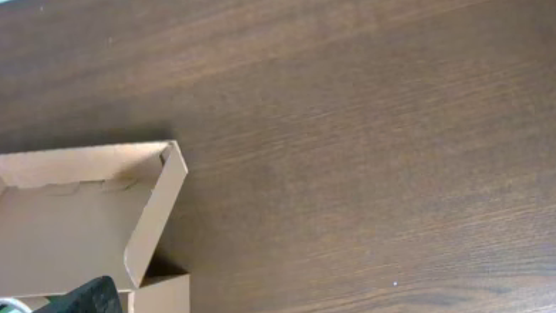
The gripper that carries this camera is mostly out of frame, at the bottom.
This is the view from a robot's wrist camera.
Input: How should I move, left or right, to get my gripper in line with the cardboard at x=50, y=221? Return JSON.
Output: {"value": "left"}
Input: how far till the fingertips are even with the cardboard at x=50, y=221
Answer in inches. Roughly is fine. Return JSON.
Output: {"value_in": 11}
